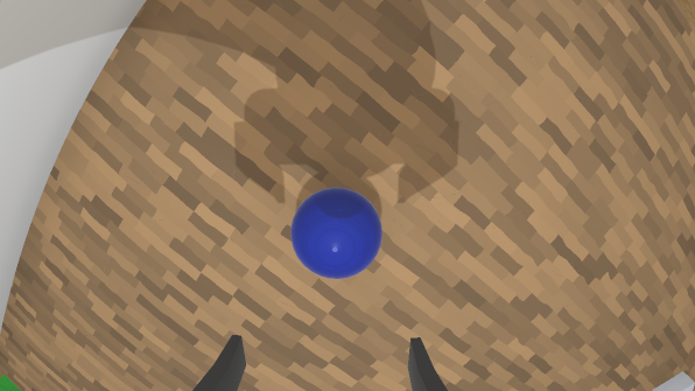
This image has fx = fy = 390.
Out of the spot at (238, 70) and the ball near (336, 232), closest to the camera is the ball near (336, 232).
Of the spot at (252, 168) and the block near (674, 389), the one with the larger depth is the block near (674, 389).
As the crow flies, the ball near (336, 232) to the block near (674, 389) is 0.518 m.
Measured from the camera, the spot at (169, 188) is 0.302 m away.
Measured from the camera, the spot at (127, 243) is 0.314 m away.
From the lens, the spot at (61, 251) is about 0.318 m away.
The straight-line distance between the spot at (252, 168) and the spot at (127, 243) is 0.143 m.
